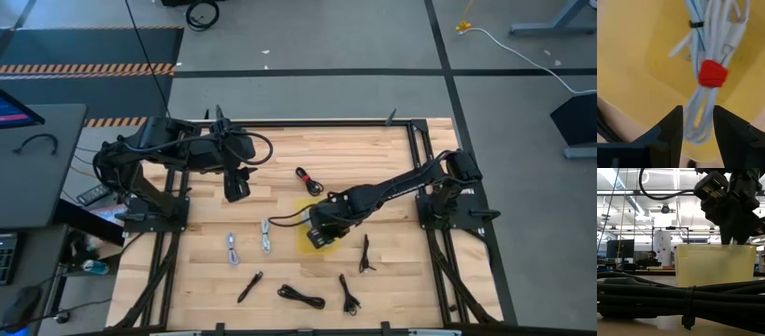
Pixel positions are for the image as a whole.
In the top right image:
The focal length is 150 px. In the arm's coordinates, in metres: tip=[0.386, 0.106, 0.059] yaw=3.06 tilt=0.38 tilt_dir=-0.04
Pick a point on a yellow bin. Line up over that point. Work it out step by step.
Yellow bin: at (626, 70)
Where the gripper would land: (699, 110)
Offset right in the image ≈ -0.116 m
Offset up in the image ≈ 0.004 m
Image right, in the arm's axes = (cos(yaw), sin(yaw)) = (cos(3.06), sin(3.06)) = (-0.997, 0.082)
Image up, in the arm's axes = (-sin(yaw), cos(yaw)) = (-0.082, -0.997)
Move = offset right × image right + offset up × image up = -0.116 × (-0.997, 0.082) + 0.004 × (-0.082, -0.997) = (0.115, -0.014) m
Goal = tip + move = (0.386, 0.106) + (0.115, -0.014) = (0.501, 0.092) m
Length of the move = √(0.115² + (-0.014)²) = 0.116 m
Already lined up (within 0.02 m)? 0.116 ≥ 0.02, so no
